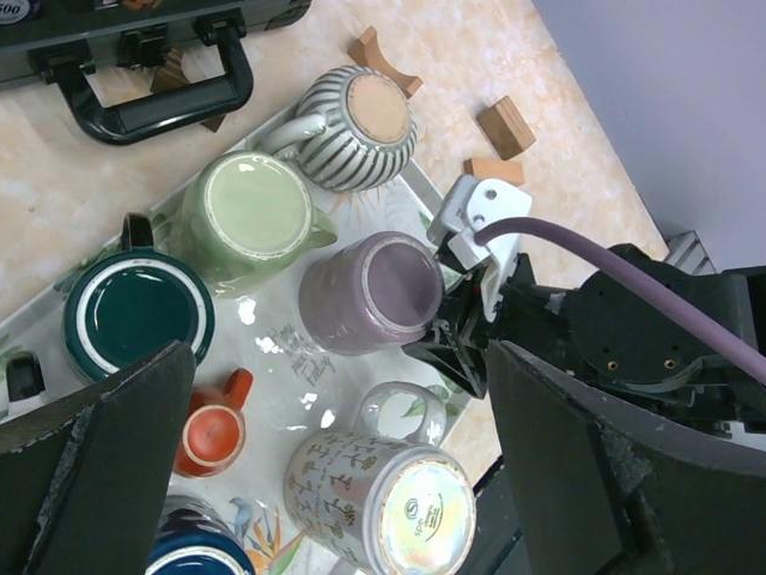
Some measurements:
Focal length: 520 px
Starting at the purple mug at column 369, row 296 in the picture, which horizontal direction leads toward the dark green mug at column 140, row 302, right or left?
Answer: left
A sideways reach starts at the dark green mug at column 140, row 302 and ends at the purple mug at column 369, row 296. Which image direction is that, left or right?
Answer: right
